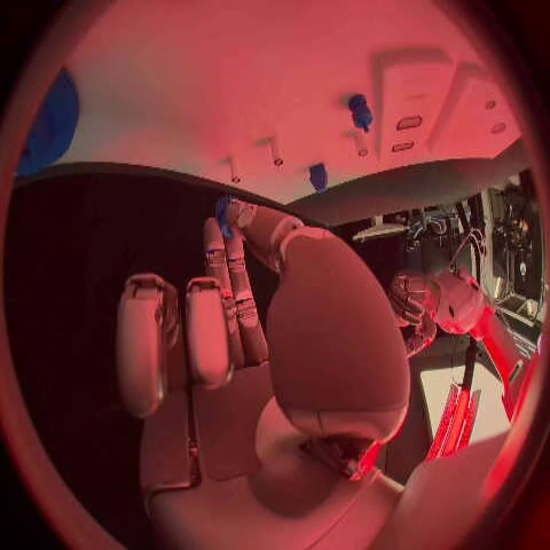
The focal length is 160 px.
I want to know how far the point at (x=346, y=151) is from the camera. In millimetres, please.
Estimated at 132 mm.

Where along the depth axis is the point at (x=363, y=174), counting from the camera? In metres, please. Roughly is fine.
Close to 0.18 m.

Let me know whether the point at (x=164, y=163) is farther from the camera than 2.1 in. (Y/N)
Y.

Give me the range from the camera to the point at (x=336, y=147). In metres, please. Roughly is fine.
0.12 m, roughly.

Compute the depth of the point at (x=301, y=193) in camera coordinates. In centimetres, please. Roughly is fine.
The depth is 23 cm.

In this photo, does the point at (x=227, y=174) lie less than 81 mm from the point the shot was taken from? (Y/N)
N.

